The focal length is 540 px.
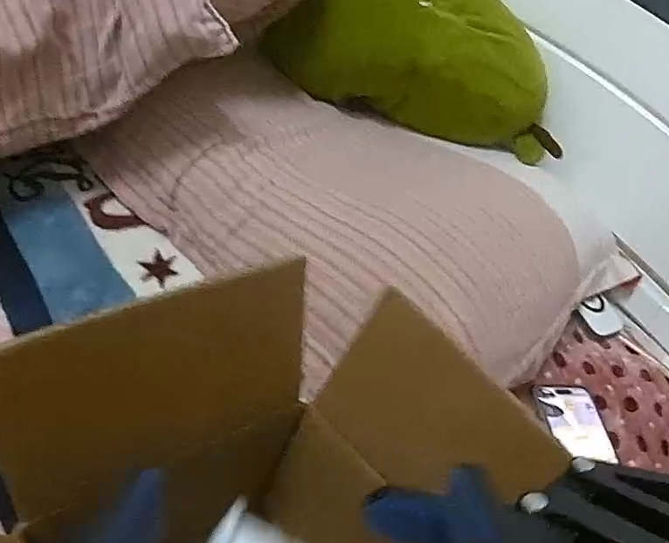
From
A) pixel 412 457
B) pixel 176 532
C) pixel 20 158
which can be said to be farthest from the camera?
pixel 20 158

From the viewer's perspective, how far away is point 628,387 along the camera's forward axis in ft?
1.611

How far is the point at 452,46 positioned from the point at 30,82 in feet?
1.317

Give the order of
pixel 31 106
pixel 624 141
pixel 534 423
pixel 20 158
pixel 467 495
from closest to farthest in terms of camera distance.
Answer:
pixel 467 495
pixel 534 423
pixel 31 106
pixel 20 158
pixel 624 141

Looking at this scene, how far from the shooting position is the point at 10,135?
14.32 inches

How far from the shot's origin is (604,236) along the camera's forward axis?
0.556 meters

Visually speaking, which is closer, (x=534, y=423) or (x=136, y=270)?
(x=534, y=423)

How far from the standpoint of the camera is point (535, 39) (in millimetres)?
608

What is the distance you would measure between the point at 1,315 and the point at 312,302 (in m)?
0.228

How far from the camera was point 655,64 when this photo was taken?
51.8 centimetres

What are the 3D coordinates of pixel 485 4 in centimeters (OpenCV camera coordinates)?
(17.2, -30.6, 54.0)

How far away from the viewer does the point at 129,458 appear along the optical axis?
17.5 cm

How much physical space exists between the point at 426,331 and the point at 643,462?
15.08 inches

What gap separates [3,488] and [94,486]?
13.3 centimetres

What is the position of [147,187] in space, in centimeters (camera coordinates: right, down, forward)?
(-16.5, -7.8, 45.3)

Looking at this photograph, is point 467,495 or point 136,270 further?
point 136,270

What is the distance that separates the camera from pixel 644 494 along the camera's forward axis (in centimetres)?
13.4

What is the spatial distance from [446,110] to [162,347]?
0.461 metres

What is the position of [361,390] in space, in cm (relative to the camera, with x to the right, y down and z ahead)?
(1.1, 4.9, 21.6)

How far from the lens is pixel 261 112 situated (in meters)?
0.521

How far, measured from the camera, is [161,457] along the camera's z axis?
0.187 m

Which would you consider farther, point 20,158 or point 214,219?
point 20,158

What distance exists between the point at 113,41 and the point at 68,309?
22.0 cm
